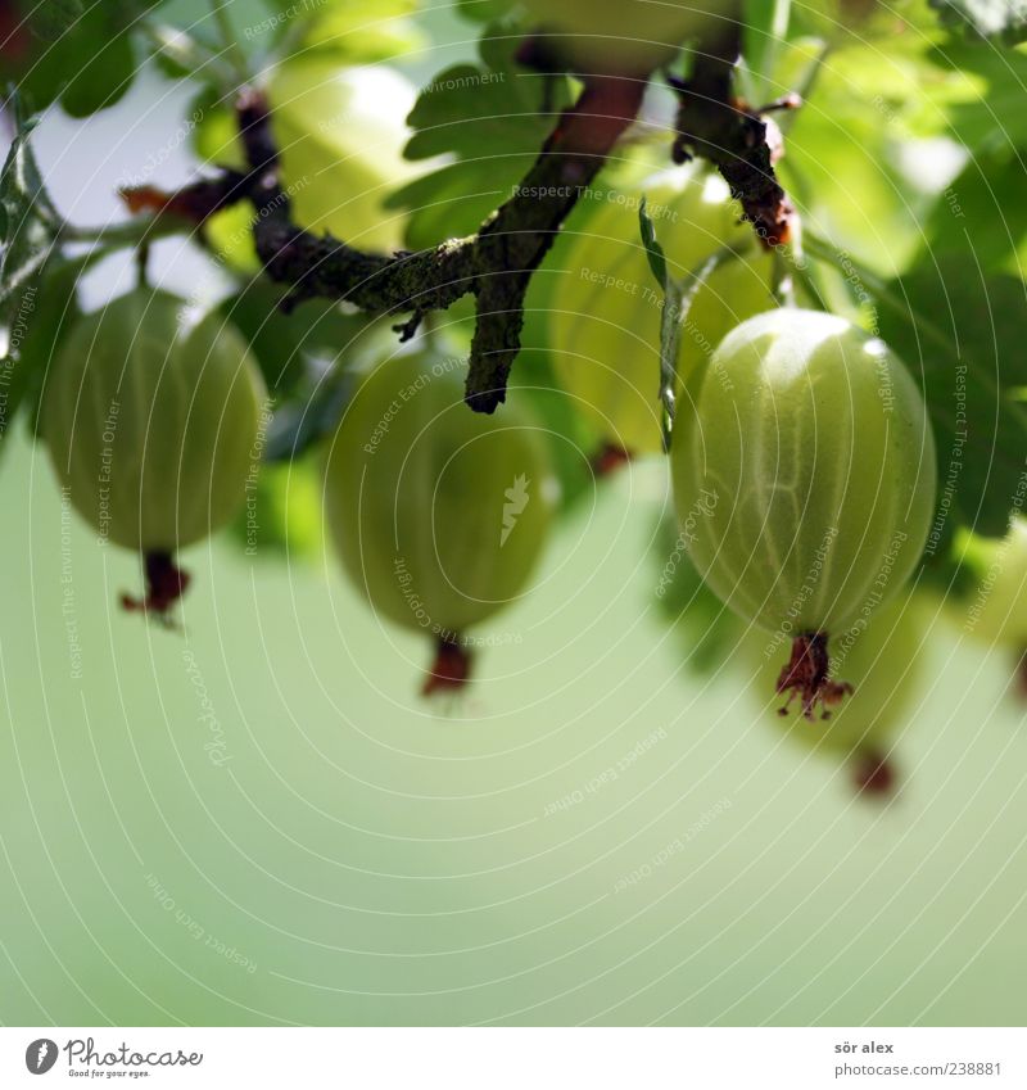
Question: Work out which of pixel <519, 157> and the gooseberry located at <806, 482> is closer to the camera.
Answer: gooseberry located at <806, 482>

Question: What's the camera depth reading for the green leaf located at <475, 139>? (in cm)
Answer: 13

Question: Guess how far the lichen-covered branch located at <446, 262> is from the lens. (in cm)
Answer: 11

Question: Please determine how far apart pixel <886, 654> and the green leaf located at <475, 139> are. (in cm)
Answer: 5

